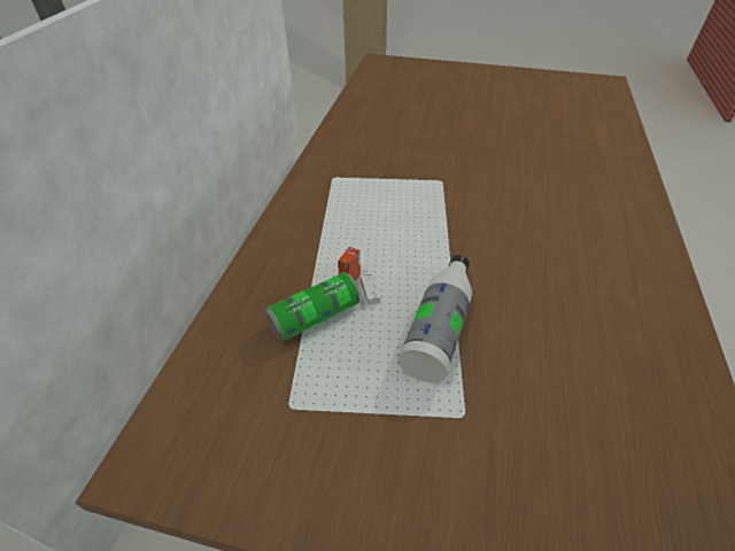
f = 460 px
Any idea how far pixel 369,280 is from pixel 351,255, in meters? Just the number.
0.051
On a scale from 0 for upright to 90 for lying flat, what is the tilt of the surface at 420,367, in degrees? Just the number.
0
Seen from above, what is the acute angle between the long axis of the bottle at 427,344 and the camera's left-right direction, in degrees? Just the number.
69
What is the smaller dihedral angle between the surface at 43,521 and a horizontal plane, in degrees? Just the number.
90
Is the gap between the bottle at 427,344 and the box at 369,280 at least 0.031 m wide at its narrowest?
yes
